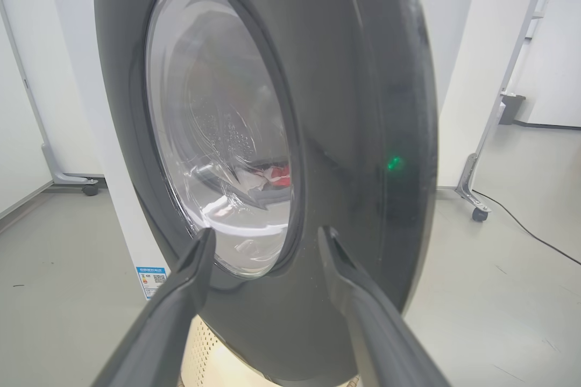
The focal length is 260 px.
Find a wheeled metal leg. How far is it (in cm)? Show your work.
Position in the image: (463, 191)
Edges: (464, 165), (477, 221)
Size in pixels = √((477 − 464)² + (221 − 165)²) = 57 px
Physical size ≈ 23.4 cm
Depth = focal length × physical size ÷ size in pixels = 260 × 23.4 ÷ 57 = 106.7 cm
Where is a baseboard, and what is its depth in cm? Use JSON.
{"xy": [518, 122], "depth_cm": 249.5}
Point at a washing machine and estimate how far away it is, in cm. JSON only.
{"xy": [313, 124], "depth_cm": 11.8}
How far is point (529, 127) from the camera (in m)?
2.516
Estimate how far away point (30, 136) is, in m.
0.984
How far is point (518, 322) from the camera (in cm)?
61.6
